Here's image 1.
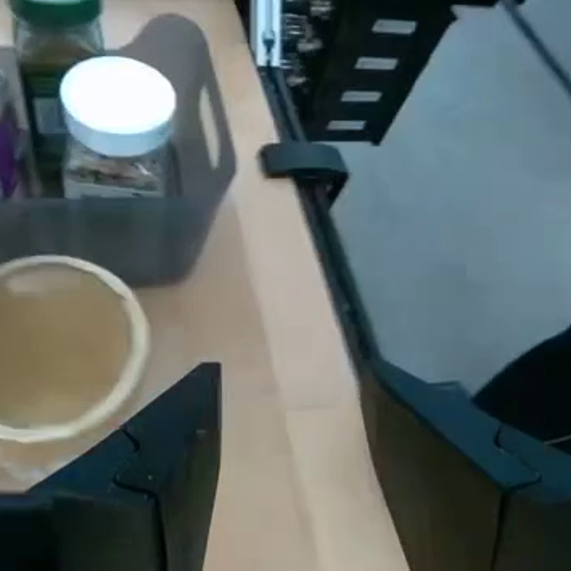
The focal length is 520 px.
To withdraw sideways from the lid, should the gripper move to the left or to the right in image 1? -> right
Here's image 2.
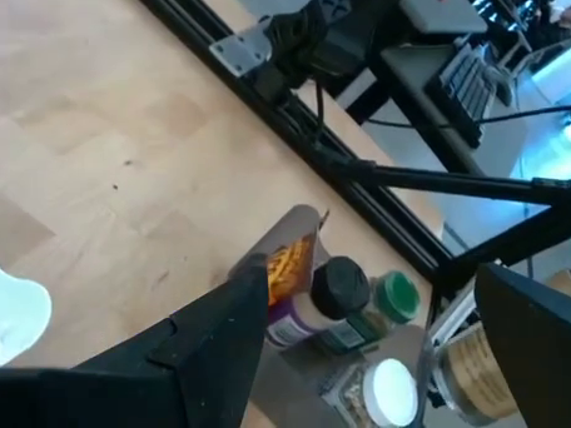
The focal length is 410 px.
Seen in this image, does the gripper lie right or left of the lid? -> left
